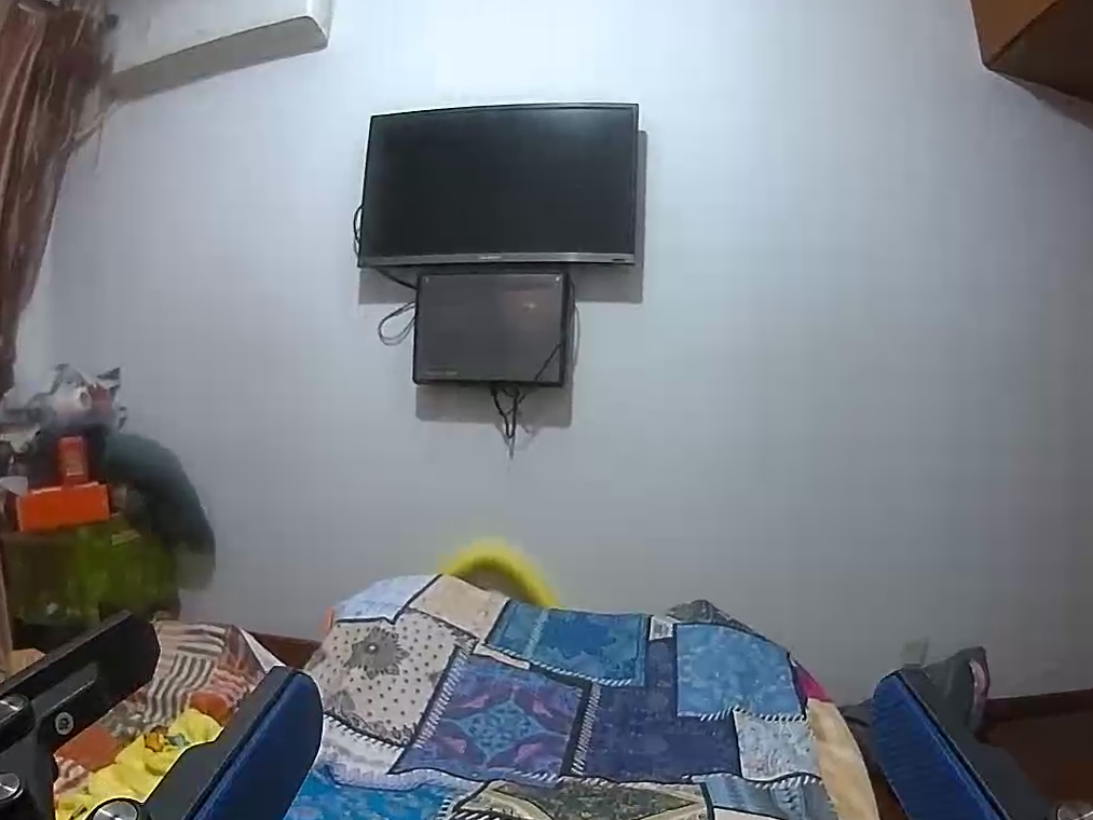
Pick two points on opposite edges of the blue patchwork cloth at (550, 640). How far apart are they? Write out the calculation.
Actual size ≈ 25.2 cm
Edges: (491, 634), (645, 652)
Apparent size = √((645 - 491)² + (652 - 634)²) = 155 px
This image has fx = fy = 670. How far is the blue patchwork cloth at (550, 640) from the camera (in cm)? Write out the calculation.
Depth = focal length × actual size / apparent size = 670 × 25.2 / 155 = 108.9 cm
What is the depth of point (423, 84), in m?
1.62
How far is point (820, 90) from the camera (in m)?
1.54
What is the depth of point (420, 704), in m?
0.85
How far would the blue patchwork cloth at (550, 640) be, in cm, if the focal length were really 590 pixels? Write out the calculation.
Depth = focal length × actual size / apparent size = 590 × 25.2 / 155 = 95.9 cm
